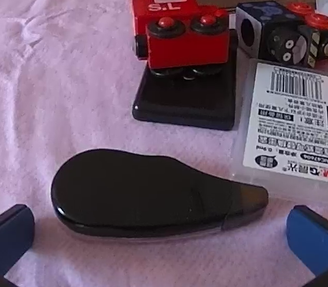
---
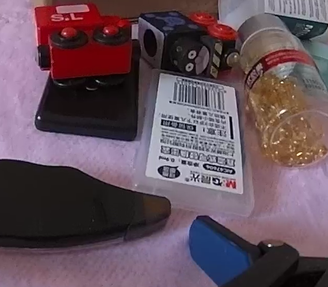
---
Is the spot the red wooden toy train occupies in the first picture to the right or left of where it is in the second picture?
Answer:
Right
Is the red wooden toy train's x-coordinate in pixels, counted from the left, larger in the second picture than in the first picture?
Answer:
No
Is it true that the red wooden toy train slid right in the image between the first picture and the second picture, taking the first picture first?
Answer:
No
